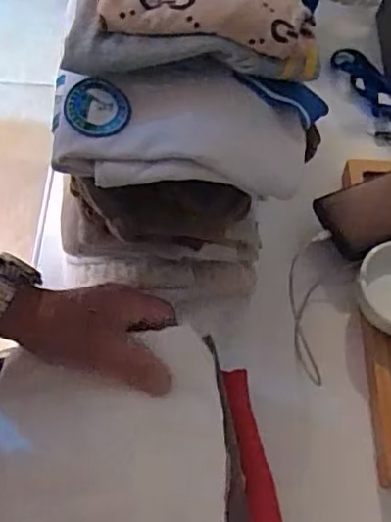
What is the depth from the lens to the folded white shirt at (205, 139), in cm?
50.6
